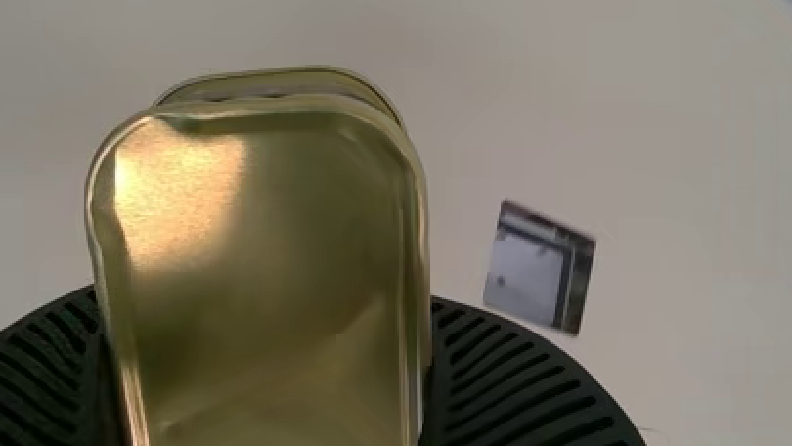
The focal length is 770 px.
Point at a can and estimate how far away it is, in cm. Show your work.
Location: (255, 206)
Edges: (113, 364), (430, 352)
Apparent size = sqrt((430 - 113)^2 + (364 - 352)^2) = 317 px
Physical size: about 4.7 cm
Distance = focal length * physical size / apparent size = 770 * 4.7 / 317 = 11.4 cm
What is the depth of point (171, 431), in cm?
11.7
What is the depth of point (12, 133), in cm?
26.3
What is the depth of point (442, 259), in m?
0.344
